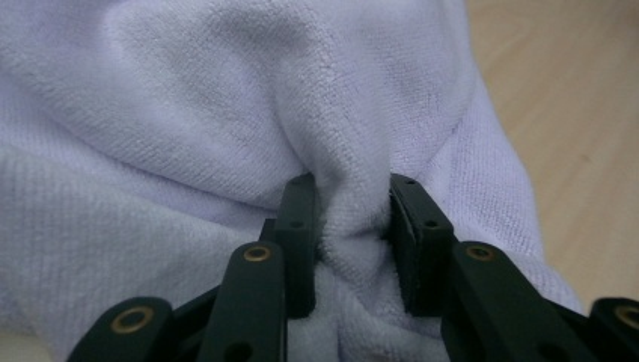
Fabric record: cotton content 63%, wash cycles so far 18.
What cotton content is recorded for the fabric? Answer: 63%
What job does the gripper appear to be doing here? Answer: It seems to be grasping a piece of soft fabric, perhaps to lift, move or fold it.
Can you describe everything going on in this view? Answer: A pale, lavender-tinted piece of terry fabric fills most of the view, bunched into soft folds. Two black gripper fingers with brass-coloured rings at their joints reach in from the bottom, with a fold of the fabric between them. A light wood-look surface shows on the right.
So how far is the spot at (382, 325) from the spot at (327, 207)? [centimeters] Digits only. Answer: 3
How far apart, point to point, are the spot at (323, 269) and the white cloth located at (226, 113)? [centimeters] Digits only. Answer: 5
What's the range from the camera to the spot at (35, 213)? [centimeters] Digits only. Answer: 8
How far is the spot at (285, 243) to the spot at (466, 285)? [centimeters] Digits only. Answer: 4
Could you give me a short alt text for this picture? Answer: Black gripper fingers pinch a fold of pale lavender terry fabric above a light wood-look surface.
